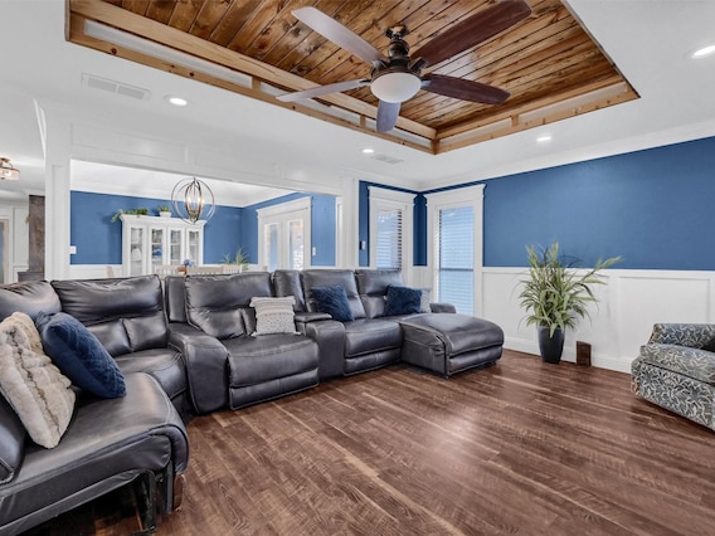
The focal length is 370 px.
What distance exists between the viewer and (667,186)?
3877mm

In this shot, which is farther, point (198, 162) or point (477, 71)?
point (198, 162)

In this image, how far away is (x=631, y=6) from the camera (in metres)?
1.97

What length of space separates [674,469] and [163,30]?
4.06 m

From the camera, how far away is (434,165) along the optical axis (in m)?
5.10

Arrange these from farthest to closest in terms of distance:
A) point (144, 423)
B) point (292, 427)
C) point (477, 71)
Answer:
1. point (477, 71)
2. point (292, 427)
3. point (144, 423)

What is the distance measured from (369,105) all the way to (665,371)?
3365mm

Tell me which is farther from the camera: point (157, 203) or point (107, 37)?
point (157, 203)

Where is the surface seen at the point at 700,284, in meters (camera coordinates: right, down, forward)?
(3.31, 0.17, 3.70)

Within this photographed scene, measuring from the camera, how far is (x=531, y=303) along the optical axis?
4515 mm

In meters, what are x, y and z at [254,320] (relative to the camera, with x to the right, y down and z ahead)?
(-0.97, 0.49, 3.44)

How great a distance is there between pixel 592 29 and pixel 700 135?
96.7 inches

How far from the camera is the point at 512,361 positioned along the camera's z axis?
172 inches

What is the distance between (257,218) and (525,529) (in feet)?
25.1

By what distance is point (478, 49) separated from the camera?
274 centimetres

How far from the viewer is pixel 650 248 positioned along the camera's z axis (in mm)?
3997

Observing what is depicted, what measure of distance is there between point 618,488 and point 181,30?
3733 millimetres

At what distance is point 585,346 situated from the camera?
428cm

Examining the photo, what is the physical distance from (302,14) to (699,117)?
381cm

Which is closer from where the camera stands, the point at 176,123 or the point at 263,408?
the point at 263,408

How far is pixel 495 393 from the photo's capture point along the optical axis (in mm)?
3286

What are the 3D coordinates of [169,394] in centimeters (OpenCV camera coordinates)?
(-123, 82, 235)

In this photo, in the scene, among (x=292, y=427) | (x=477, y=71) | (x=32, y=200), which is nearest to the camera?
(x=292, y=427)
